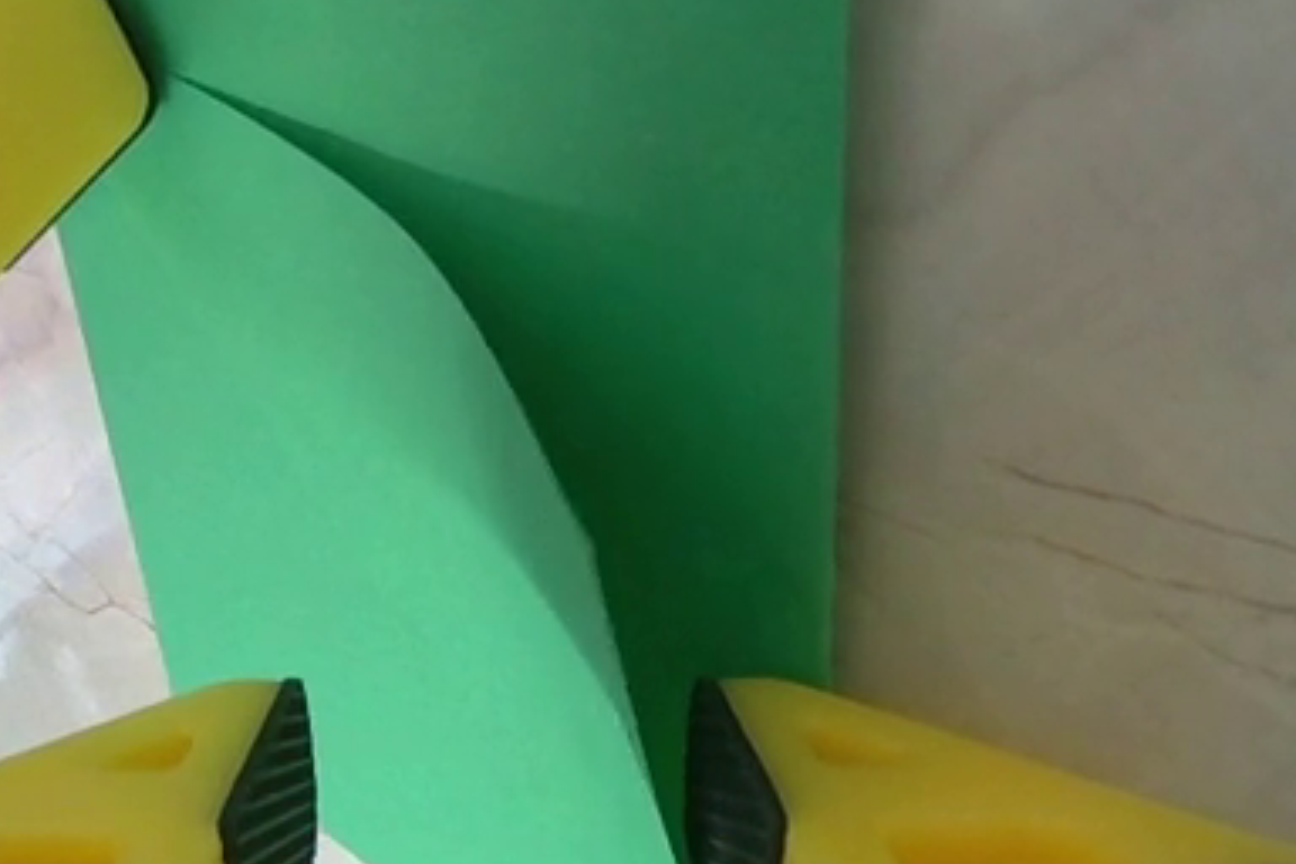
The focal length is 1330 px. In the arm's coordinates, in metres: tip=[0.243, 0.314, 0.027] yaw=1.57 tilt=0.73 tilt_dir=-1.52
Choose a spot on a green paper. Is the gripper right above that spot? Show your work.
Green paper: at (383, 534)
Spot straight below the gripper: (631, 623)
Gap right in the picture ≈ -0.028 m
Gap up in the picture ≈ -0.006 m (as if seen from straight overhead; perspective puts the point's pixel above the landing spot)
Picture right, in the arm's axes = (cos(yaw), sin(yaw)) = (cos(1.57), sin(1.57)) = (0.001, 1.000)
Picture up, in the arm's axes = (-sin(yaw), cos(yaw)) = (-1.000, 0.001)
Move = gap right * picture right + gap up * picture up = -0.028 * (0.001, 1.000) + (-0.006) * (-1.000, 0.001) = (0.006, -0.028) m
Goal = tip + move = (0.243, 0.314) + (0.006, -0.028) = (0.249, 0.286) m
Distance to move = sqrt(0.006^2 + (-0.028)^2) = 0.029 m
Lined up (within 0.02 m)? 0.029 >= 0.02, so no
